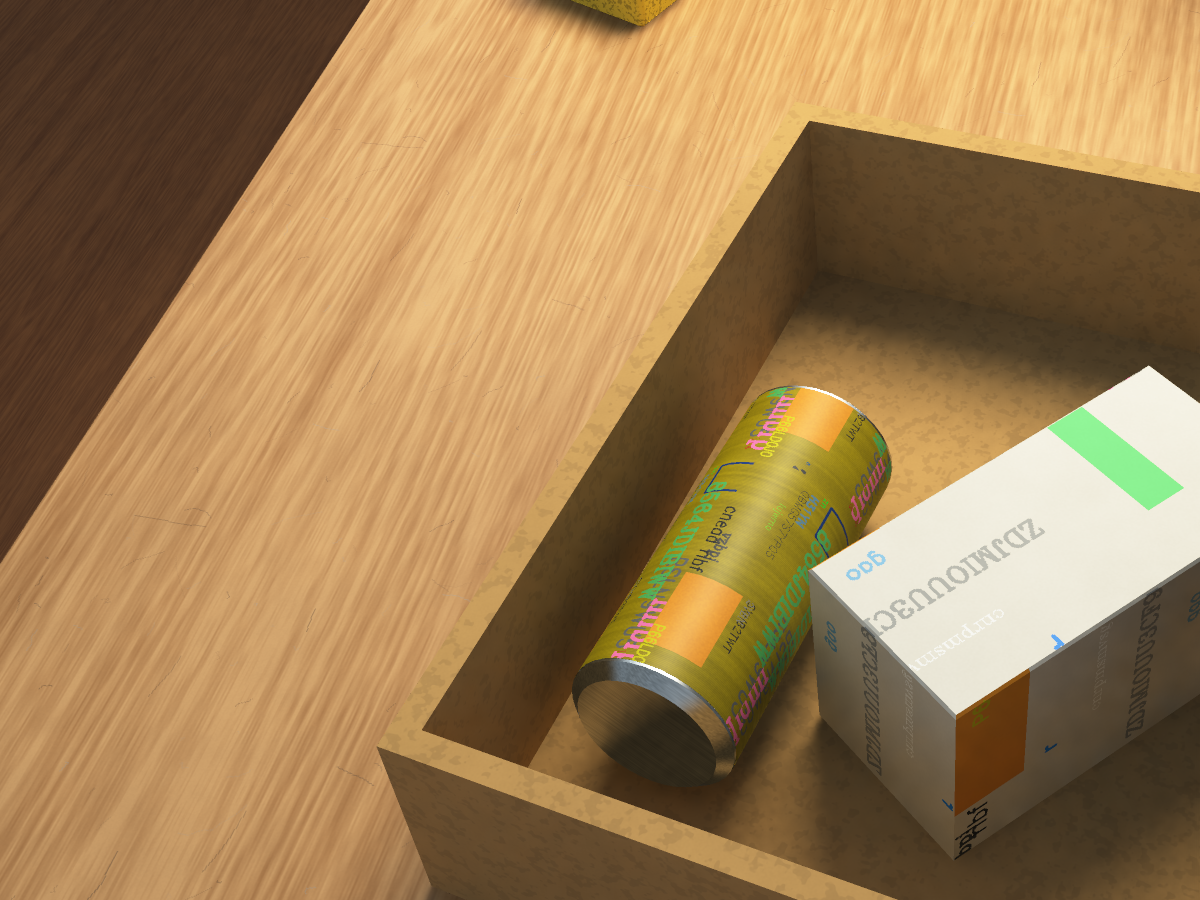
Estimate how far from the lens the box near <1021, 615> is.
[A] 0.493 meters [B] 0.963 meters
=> [A]
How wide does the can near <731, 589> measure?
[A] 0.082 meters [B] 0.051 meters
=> [B]
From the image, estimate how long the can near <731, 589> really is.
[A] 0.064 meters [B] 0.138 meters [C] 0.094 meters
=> [B]
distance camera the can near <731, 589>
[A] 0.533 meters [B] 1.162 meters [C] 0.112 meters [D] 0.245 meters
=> [A]
